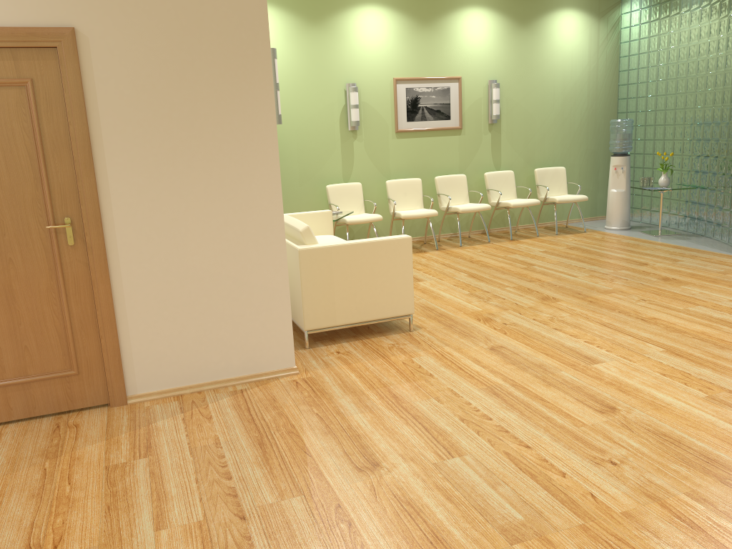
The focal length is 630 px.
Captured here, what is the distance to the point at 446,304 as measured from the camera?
18.3ft

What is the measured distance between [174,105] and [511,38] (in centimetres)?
645

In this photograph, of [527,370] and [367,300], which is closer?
[527,370]

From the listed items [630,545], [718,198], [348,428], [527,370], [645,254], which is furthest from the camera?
[718,198]

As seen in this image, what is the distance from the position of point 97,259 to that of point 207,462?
1334 mm

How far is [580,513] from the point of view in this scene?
2.51 m

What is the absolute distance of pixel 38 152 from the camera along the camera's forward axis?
11.1 feet

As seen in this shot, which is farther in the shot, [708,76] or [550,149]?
[550,149]

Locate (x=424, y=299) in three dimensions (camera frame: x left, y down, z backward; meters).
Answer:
(-0.54, 0.23, -5.75)

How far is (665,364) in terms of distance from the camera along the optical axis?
3966 millimetres

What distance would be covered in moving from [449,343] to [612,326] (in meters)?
1.27

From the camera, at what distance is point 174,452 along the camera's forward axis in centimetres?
316

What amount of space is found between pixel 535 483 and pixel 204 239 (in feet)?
7.45

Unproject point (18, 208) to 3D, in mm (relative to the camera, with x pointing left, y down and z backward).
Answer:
(1861, -355, -3399)

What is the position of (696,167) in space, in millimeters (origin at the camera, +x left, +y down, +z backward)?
(-4245, -1372, -8139)

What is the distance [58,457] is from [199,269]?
1.25m

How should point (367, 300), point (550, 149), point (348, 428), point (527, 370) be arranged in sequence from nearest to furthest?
1. point (348, 428)
2. point (527, 370)
3. point (367, 300)
4. point (550, 149)

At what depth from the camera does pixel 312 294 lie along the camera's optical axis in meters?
4.52

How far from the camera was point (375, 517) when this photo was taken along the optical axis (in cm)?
255

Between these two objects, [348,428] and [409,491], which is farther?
[348,428]

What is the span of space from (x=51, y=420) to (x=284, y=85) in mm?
5288

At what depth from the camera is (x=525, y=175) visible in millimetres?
9230

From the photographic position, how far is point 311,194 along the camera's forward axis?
26.8 feet
